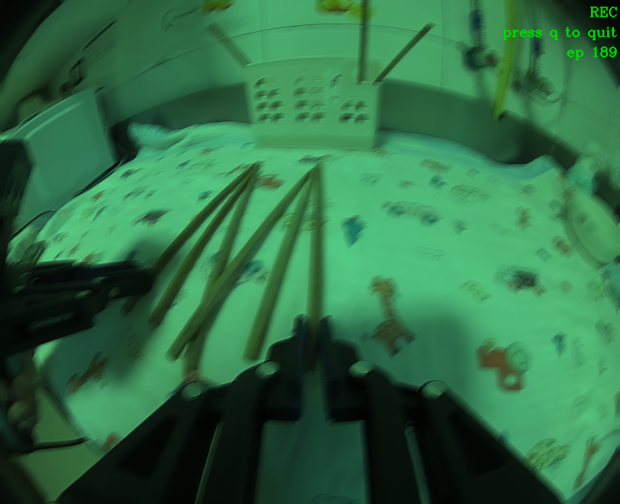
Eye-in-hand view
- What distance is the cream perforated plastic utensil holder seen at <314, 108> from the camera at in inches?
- 11.0 in
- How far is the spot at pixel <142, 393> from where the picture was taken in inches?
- 3.9 in
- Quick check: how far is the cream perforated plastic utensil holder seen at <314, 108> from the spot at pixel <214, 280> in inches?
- 10.5 in
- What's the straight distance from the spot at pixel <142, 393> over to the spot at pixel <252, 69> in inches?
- 14.9 in
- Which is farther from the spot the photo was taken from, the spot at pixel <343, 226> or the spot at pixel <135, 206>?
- The spot at pixel <135, 206>
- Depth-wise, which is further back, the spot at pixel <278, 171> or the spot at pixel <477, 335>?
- The spot at pixel <278, 171>
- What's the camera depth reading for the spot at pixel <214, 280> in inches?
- 6.2 in
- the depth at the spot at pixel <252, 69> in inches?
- 9.6 in
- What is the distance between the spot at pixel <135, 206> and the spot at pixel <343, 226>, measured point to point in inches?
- 10.6 in
